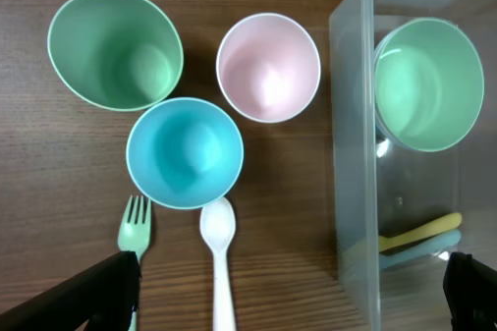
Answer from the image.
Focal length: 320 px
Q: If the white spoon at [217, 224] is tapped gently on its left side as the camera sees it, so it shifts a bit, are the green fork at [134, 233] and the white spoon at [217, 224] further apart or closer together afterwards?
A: further apart
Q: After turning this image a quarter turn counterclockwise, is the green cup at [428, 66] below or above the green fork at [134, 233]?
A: above
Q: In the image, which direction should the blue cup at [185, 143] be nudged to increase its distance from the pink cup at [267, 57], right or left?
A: left
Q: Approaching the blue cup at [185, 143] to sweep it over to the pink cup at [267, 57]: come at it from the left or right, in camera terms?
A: left
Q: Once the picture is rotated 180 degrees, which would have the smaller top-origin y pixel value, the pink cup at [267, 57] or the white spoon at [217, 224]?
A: the white spoon
